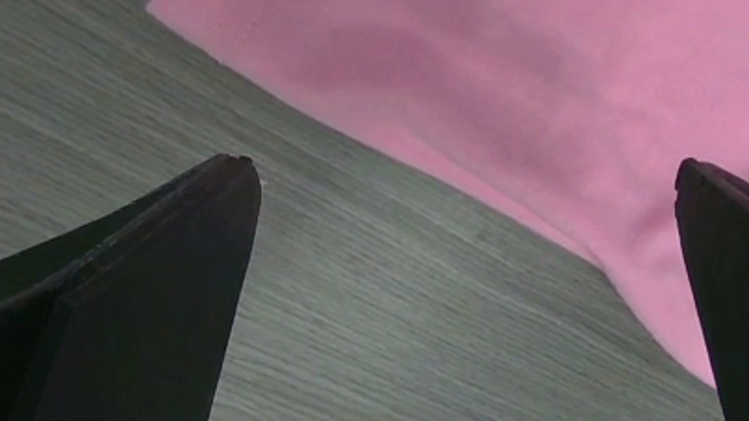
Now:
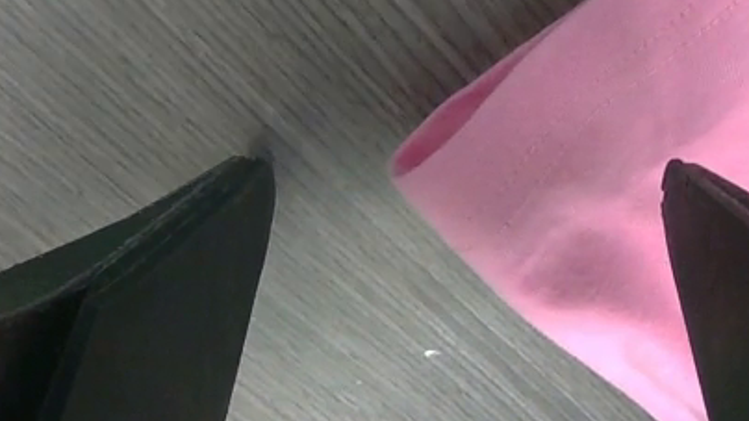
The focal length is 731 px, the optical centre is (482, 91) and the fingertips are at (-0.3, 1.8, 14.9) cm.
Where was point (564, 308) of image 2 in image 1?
[328, 90]
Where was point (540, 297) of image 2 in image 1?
[304, 84]
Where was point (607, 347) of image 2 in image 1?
[378, 117]
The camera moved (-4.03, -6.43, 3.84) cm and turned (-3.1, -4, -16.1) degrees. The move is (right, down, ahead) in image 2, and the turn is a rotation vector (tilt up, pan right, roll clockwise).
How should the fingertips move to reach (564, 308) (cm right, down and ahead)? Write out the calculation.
Match in image 1: (328, 90)
Lens distortion: small
Without the rotation = (328, 90) rotated by (3.1, 4, 16.1) degrees = (391, 16)
Disparity in y = 16 - 308 = -292 px
Pixels from centre = 16 - 91 = -75 px
Depth = (focal length * move down - pixels from centre * move ahead) / disparity = (731 * (-6.43) - (-75) * 3.84) / (-292) = (-4700.33 - (-288)) / (-292) = -4412.33 / (-292) = 15.1 cm
Right of the camera = (x - centre x) * depth / focal length = (564 - 482) * 15.1 / 731 = 1.7 cm
Down from the camera = (y - centre y) * depth / focal length = (308 - 91) * 15.1 / 731 = 4.5 cm
Offset = (right, down, depth) - fingertips = (1.7, 4.5, 15.1) - (-0.3, 1.8, 14.9) = (2.0, 2.7, 0.2) cm
Between the fingers? no
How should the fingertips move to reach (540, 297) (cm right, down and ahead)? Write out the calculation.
Match in image 1: (304, 84)
Lens distortion: small
Without the rotation = (304, 84) rotated by (3.1, 4, 16.1) degrees = (370, 4)
Disparity in y = 4 - 297 = -293 px
Pixels from centre = 4 - 91 = -87 px
Depth = (focal length * move down - pixels from centre * move ahead) / disparity = (731 * (-6.43) - (-87) * 3.84) / (-293) = (-4700.33 - (-334.08)) / (-293) = -4366.25 / (-293) = 14.9 cm
Right of the camera = (x - centre x) * depth / focal length = (540 - 482) * 14.9 / 731 = 1.2 cm
Down from the camera = (y - centre y) * depth / focal length = (297 - 91) * 14.9 / 731 = 4.2 cm
Offset = (right, down, depth) - fingertips = (1.2, 4.2, 14.9) - (-0.3, 1.8, 14.9) = (1.5, 2.4, 0.0) cm
Between the fingers? maybe
